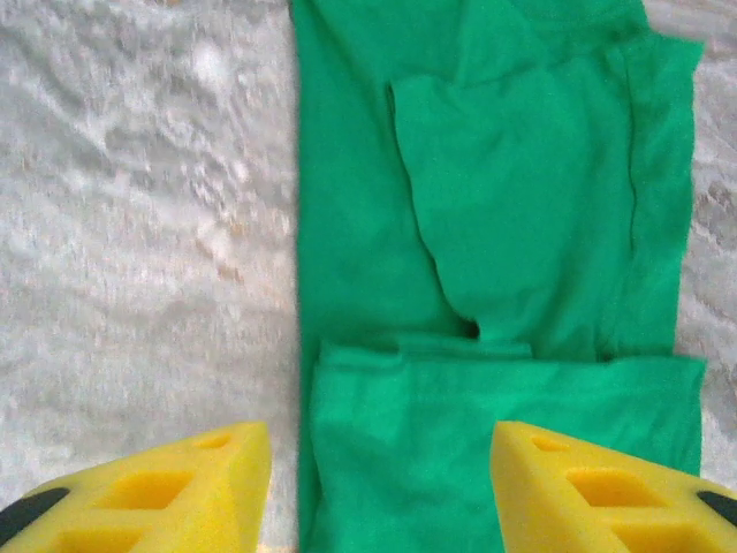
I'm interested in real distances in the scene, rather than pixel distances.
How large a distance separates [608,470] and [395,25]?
0.719ft

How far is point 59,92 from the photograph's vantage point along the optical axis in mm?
175

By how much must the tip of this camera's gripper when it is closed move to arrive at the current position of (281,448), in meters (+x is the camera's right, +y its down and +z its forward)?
(-0.043, 0.041, 0.108)

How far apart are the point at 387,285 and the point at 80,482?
16.1cm

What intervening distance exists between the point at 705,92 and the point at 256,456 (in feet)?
1.248

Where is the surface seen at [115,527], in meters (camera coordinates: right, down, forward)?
(-0.033, 0.032, 0.058)

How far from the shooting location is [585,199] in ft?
0.871

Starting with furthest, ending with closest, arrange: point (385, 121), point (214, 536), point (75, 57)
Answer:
point (385, 121) → point (75, 57) → point (214, 536)

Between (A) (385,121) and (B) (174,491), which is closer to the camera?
(B) (174,491)

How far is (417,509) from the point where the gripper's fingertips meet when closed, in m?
0.145

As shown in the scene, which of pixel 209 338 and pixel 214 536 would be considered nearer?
pixel 214 536

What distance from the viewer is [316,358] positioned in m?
0.204

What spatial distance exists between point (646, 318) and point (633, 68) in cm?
15.7

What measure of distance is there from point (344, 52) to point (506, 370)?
0.175 m

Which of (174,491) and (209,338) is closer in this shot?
(174,491)

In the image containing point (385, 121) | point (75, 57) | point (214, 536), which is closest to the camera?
point (214, 536)

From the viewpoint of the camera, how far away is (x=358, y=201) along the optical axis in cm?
21.2

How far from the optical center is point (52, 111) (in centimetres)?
17.3

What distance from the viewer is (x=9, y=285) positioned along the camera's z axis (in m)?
0.167

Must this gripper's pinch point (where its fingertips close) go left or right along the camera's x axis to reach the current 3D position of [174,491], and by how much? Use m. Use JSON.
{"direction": "left", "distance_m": 0.032}

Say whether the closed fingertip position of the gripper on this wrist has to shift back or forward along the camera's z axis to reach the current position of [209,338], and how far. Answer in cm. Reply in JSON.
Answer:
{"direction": "forward", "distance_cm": 9.9}

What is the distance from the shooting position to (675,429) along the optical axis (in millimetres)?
270

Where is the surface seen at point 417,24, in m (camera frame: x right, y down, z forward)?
(0.022, -0.128, 0.227)

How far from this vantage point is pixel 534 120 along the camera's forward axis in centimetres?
25.3

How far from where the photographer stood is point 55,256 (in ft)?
0.566

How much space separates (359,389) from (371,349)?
0.019 meters

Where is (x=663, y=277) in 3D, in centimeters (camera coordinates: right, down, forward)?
(18.6, 0.0, 28.8)
